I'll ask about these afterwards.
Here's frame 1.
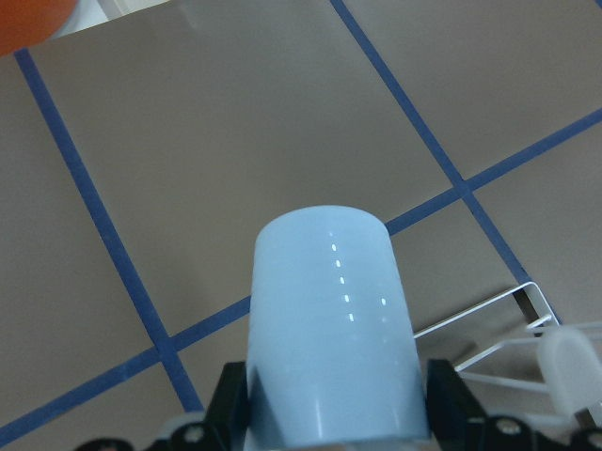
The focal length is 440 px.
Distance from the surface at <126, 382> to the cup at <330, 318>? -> 17.8 centimeters
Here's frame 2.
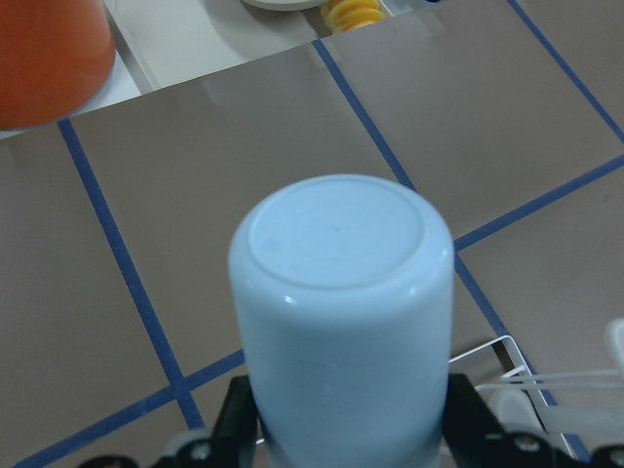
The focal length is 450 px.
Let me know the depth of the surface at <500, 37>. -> 48.2 centimeters
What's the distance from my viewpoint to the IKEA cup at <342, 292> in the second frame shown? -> 9.6 centimeters
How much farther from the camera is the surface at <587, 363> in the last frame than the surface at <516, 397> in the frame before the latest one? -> 7.5 centimeters
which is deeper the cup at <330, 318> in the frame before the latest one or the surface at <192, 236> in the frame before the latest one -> The surface at <192, 236> in the frame before the latest one
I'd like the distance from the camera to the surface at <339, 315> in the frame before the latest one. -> 14.0 centimeters
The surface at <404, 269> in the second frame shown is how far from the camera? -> 9.9 centimeters
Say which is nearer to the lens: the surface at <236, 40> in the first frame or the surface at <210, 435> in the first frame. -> The surface at <210, 435> in the first frame
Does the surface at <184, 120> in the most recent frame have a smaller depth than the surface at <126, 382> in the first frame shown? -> No
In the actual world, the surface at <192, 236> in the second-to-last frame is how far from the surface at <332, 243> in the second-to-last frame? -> 15.8 centimeters
